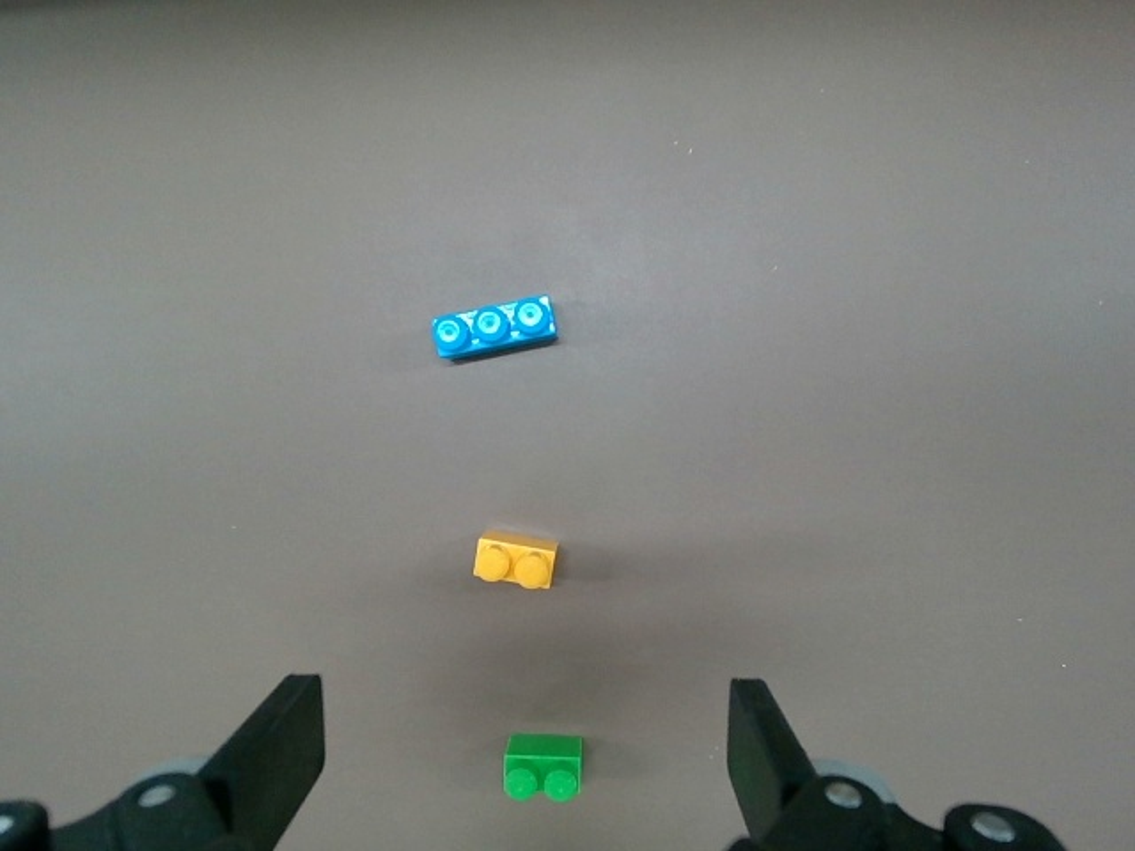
Determine whether the green two-stud brick at 545,770 is narrower than 4.2 cm. Write 1 for yes and 0 for no.
0
Need depth of the blue three-stud brick at 495,327 from the camera. Measure in cm. Answer in a sentence.
The image puts the blue three-stud brick at 495,327 at a depth of 53.4 cm.
Between the green two-stud brick at 545,770 and the yellow block at 518,561, what's the distance? Measure in cm. Answer in a sentence.
From the green two-stud brick at 545,770 to the yellow block at 518,561 it is 17.2 cm.
